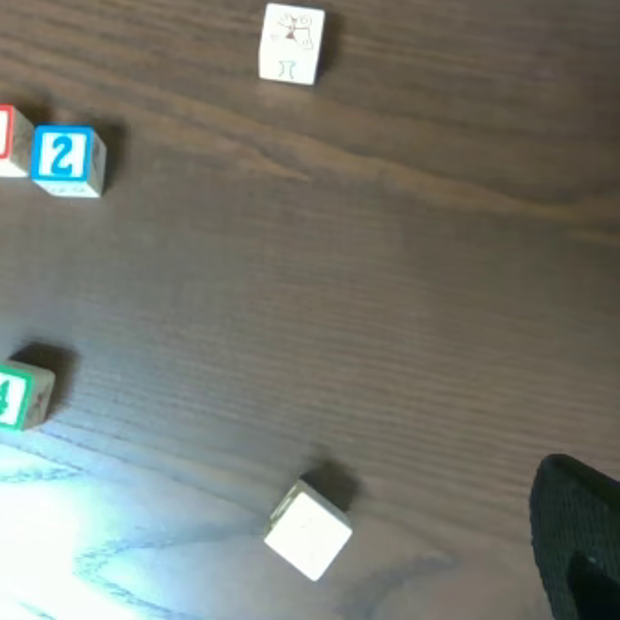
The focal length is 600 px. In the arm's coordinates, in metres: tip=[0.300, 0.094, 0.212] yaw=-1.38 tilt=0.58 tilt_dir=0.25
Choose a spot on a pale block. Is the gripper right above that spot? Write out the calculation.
Pale block: pixel (292, 30)
Where the gripper would land: (259, 414)
Gap right in the image ≈ 0.016 m
Gap up in the image ≈ 0.195 m
Image right, in the arm's axes = (cos(yaw), sin(yaw)) = (cos(-1.38), sin(-1.38)) = (0.190, -0.982)
Image up, in the arm's axes = (-sin(yaw), cos(yaw)) = (0.982, 0.190)
Move = gap right × image right + gap up × image up = 0.016 × (0.190, -0.982) + 0.195 × (0.982, 0.190) = (0.195, 0.021) m
Target = tip + move = (0.300, 0.094) + (0.195, 0.021) = (0.495, 0.115) m
Length of the move = √(0.195² + 0.021²) = 0.196 m
Lined up (within 0.02 m)? 0.196 ≥ 0.02, so no
